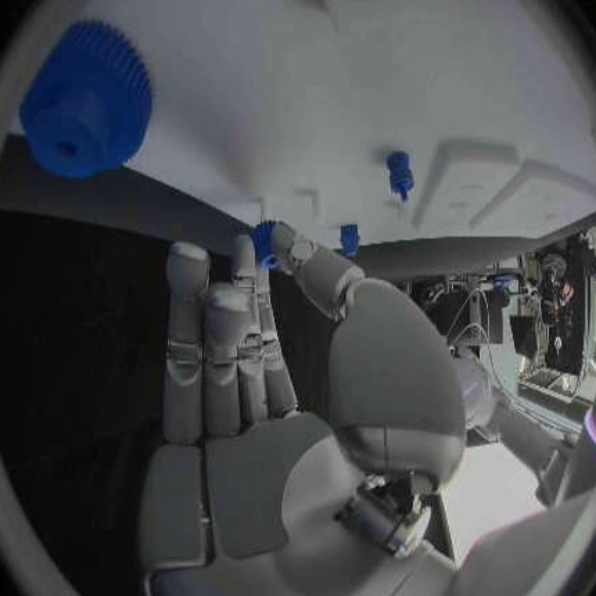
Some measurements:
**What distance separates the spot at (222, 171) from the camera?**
101 mm

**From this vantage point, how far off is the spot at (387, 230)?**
203 mm

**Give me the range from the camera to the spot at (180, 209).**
142 mm

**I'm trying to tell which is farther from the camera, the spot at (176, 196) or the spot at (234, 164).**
the spot at (176, 196)

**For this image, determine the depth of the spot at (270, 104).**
64 mm

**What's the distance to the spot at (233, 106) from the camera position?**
61 mm

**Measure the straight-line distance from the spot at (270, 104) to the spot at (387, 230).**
182 mm

